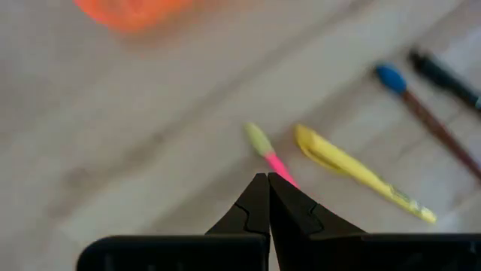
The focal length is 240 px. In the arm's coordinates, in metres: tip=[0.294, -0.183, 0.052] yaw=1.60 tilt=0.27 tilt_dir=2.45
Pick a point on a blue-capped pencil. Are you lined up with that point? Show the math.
Blue-capped pencil: at (425, 113)
Going straight down, the gripper lands at: (241, 151)
Error right in the picture ≈ 0.145 m
Error up in the picture ≈ 0.027 m
Picture right, in the arm's axes = (cos(yaw), sin(yaw)) = (cos(1.60), sin(1.60)) = (-0.029, 1.000)
Picture up, in the arm's axes = (-sin(yaw), cos(yaw)) = (-1.000, -0.029)
Move = error right * picture right + error up * picture up = 0.145 * (-0.029, 1.000) + 0.027 * (-1.000, -0.029) = (-0.031, 0.144) m
Goal = tip + move = (0.294, -0.183) + (-0.031, 0.144) = (0.263, -0.039) m
Length of the move = sqrt((-0.031)^2 + 0.144^2) = 0.147 m
Lined up (within 0.02 m)? 0.147 >= 0.02, so no
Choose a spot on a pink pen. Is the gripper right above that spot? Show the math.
Pink pen: at (265, 147)
Going straight down, the gripper lands at: (241, 151)
Error right in the picture ≈ 0.017 m
Error up in the picture ≈ 0.004 m
Picture right, in the arm's axes = (cos(yaw), sin(yaw)) = (cos(1.60), sin(1.60)) = (-0.029, 1.000)
Picture up, in the arm's axes = (-sin(yaw), cos(yaw)) = (-1.000, -0.029)
Move = error right * picture right + error up * picture up = 0.017 * (-0.029, 1.000) + 0.004 * (-1.000, -0.029) = (-0.004, 0.017) m
Goal = tip + move = (0.294, -0.183) + (-0.004, 0.017) = (0.290, -0.166) m
Length of the move = sqrt((-0.004)^2 + 0.017^2) = 0.017 m
Lined up (within 0.02 m)? 0.017 < 0.02, so yes
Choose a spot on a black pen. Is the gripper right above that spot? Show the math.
Black pen: at (447, 71)
Going straight down, the gripper lands at: (241, 151)
Error right in the picture ≈ 0.158 m
Error up in the picture ≈ 0.057 m
Picture right, in the arm's axes = (cos(yaw), sin(yaw)) = (cos(1.60), sin(1.60)) = (-0.029, 1.000)
Picture up, in the arm's axes = (-sin(yaw), cos(yaw)) = (-1.000, -0.029)
Move = error right * picture right + error up * picture up = 0.158 * (-0.029, 1.000) + 0.057 * (-1.000, -0.029) = (-0.062, 0.156) m
Goal = tip + move = (0.294, -0.183) + (-0.062, 0.156) = (0.232, -0.027) m
Length of the move = sqrt((-0.062)^2 + 0.156^2) = 0.168 m
Lined up (within 0.02 m)? 0.168 >= 0.02, so no
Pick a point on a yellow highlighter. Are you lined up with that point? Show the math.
Yellow highlighter: at (353, 172)
Going straight down, the gripper lands at: (241, 151)
Error right in the picture ≈ 0.084 m
Error up in the picture ≈ -0.016 m
Picture right, in the arm's axes = (cos(yaw), sin(yaw)) = (cos(1.60), sin(1.60)) = (-0.029, 1.000)
Picture up, in the arm's axes = (-sin(yaw), cos(yaw)) = (-1.000, -0.029)
Move = error right * picture right + error up * picture up = 0.084 * (-0.029, 1.000) + (-0.016) * (-1.000, -0.029) = (0.014, 0.084) m
Goal = tip + move = (0.294, -0.183) + (0.014, 0.084) = (0.308, -0.099) m
Length of the move = sqrt(0.014^2 + 0.084^2) = 0.085 m
Lined up (within 0.02 m)? 0.085 >= 0.02, so no
